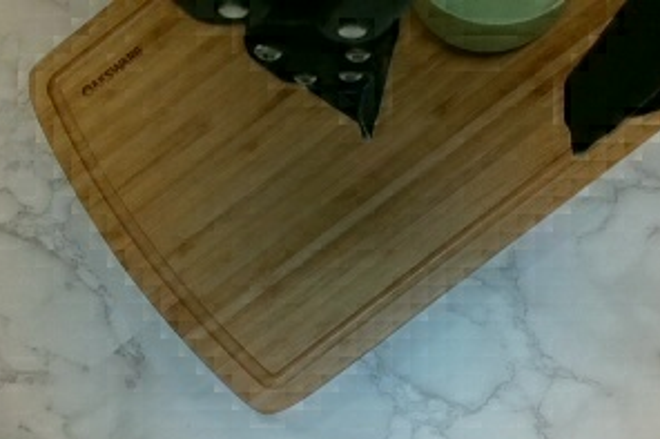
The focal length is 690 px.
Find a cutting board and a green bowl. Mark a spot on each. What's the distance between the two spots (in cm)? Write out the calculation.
Cutting board: at (293, 230), depth ≈ 44.8 cm
Green bowl: at (478, 25), depth ≈ 40.7 cm
Offset in the image plane ≈ 16.4 cm
Depth offset = 44.8 - 40.7 = 4.1 cm
Total distance = √(offset in the image plane² + depth offset²) = √(16.4² + 4.1²) = 16.9 cm
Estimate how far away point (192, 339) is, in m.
0.442
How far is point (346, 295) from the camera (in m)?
0.441
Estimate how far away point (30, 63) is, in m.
0.491
